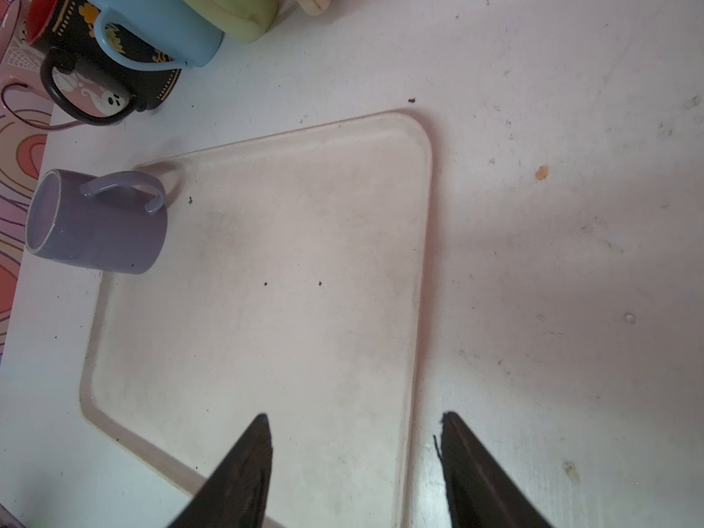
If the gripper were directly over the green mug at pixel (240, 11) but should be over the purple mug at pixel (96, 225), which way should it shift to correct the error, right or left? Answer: Left.
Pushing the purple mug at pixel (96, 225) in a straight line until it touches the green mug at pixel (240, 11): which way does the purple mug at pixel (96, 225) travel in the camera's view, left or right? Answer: Right.
